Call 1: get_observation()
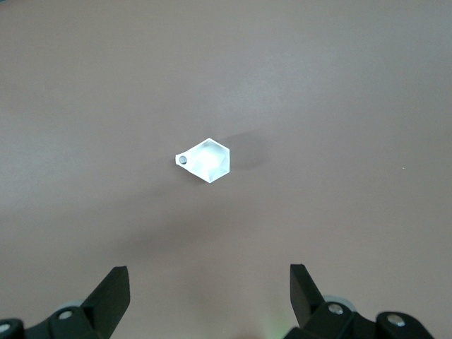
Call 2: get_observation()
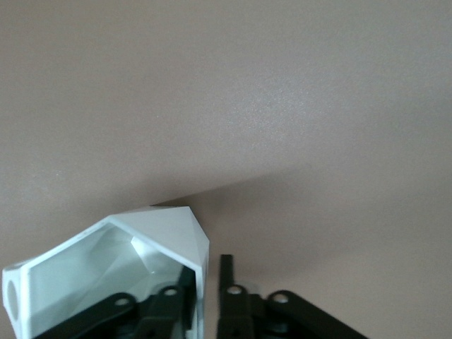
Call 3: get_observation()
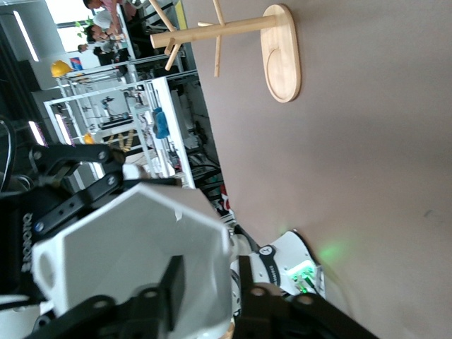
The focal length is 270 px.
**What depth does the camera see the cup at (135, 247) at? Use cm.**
16.8

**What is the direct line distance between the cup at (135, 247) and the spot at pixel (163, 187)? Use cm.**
4.2

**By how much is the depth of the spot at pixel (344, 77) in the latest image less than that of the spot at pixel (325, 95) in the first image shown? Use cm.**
8.1

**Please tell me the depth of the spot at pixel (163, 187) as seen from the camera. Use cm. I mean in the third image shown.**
18.5

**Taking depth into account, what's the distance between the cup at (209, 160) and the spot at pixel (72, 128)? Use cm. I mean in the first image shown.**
31.8

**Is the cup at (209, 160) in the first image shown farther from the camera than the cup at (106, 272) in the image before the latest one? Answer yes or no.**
yes

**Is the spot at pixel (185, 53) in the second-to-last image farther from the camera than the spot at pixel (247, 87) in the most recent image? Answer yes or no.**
no

